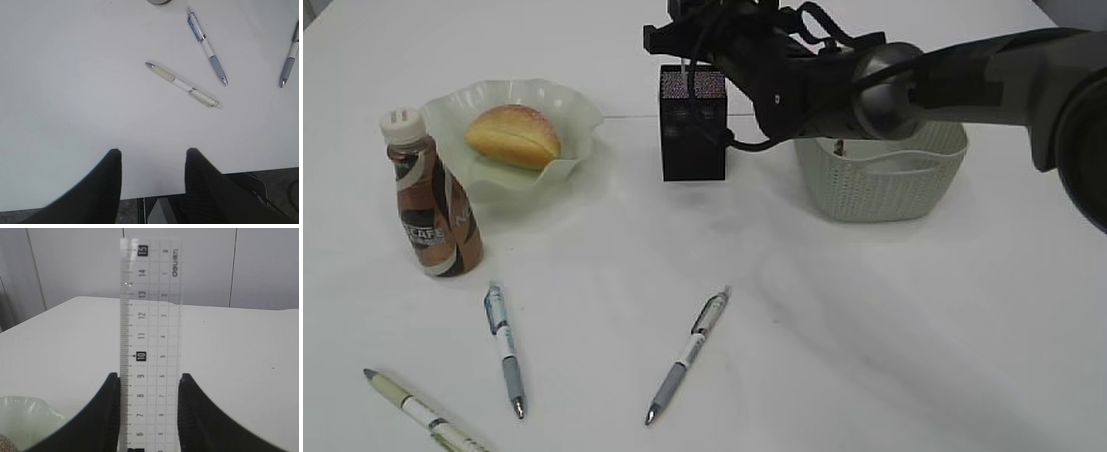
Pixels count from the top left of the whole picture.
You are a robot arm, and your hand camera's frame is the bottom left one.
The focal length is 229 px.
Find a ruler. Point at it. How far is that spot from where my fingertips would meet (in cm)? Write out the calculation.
Where the fingertips would meet: pixel (148, 379), depth ≈ 12.1 cm
Ruler: pixel (150, 321), depth ≈ 10.7 cm
Forward = object depth − fingertip depth = 10.7 − 12.1 = -1.4 cm
Right of the fingertips ≈ 0.1 cm
Down from the fingertips ≈ -3.0 cm
Total distance = √(forward² + right² + down²) = √((-1.4)² + 0.1² + (-3.0)²) = 3.3 cm
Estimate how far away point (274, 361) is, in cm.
46.5
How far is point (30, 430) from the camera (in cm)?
31.4
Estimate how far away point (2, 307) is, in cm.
141.0
